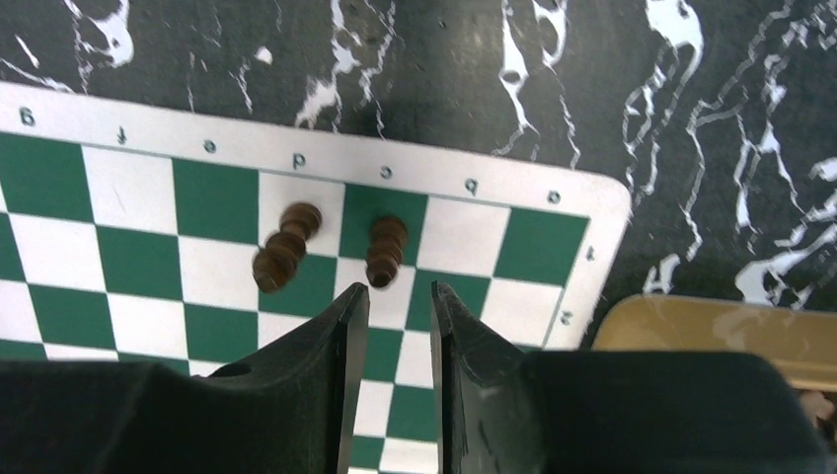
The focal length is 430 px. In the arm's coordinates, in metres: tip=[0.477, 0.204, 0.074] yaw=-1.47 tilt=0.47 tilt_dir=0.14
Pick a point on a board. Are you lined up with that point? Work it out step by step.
Board: pixel (146, 192)
Where the gripper would land: (399, 269)
Gap right in the image ≈ -0.112 m
Gap up in the image ≈ 0.021 m
Image right, in the arm's axes = (cos(yaw), sin(yaw)) = (cos(-1.47), sin(-1.47)) = (0.101, -0.995)
Image up, in the arm's axes = (-sin(yaw), cos(yaw)) = (0.995, 0.101)
Move = gap right * image right + gap up * image up = -0.112 * (0.101, -0.995) + 0.021 * (0.995, 0.101) = (0.010, 0.114) m
New position = tip + move = (0.477, 0.204) + (0.010, 0.114) = (0.487, 0.318) m
Distance to move = sqrt(0.010^2 + 0.114^2) = 0.114 m
Lined up (within 0.02 m)? 0.114 >= 0.02, so no
